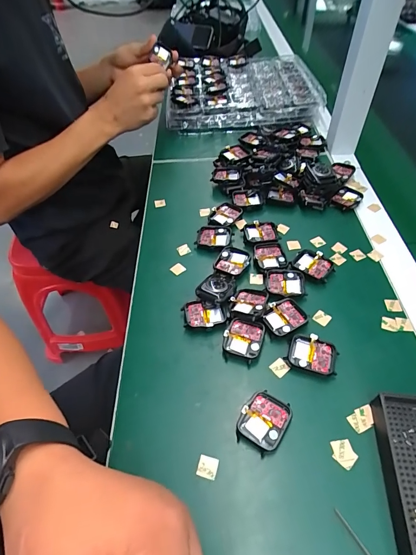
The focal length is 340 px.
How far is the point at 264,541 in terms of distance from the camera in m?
0.245

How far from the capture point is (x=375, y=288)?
0.388 m

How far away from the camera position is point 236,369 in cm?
32.9

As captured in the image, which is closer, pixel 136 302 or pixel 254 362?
pixel 254 362

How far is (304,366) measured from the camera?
12.63 inches

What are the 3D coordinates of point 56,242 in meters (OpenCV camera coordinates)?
(-0.321, -0.074, 0.713)

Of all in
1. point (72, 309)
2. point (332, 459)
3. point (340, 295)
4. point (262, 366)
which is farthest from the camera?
point (72, 309)

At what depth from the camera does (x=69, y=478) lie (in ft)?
0.586

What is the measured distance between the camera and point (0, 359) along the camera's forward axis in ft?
0.862

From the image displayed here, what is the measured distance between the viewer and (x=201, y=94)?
2.159ft

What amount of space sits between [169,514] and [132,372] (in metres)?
0.180

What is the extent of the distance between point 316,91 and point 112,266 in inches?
20.69

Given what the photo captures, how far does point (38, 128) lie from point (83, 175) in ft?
0.549

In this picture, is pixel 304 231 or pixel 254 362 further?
pixel 304 231

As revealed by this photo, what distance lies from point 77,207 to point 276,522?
643mm

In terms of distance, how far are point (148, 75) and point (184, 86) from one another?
0.128m

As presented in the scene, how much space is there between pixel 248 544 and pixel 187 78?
2.483 feet

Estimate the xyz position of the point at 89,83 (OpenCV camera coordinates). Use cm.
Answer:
(-27.6, -45.0, 78.4)

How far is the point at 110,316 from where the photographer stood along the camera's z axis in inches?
39.09

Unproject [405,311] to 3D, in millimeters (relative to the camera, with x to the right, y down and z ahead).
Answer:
(212, 37, 362)

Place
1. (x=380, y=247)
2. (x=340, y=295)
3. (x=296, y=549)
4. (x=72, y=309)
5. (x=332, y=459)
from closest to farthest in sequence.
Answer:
1. (x=296, y=549)
2. (x=332, y=459)
3. (x=340, y=295)
4. (x=380, y=247)
5. (x=72, y=309)

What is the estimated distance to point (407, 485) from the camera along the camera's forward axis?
9.80 inches

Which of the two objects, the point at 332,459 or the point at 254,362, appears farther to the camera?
the point at 254,362
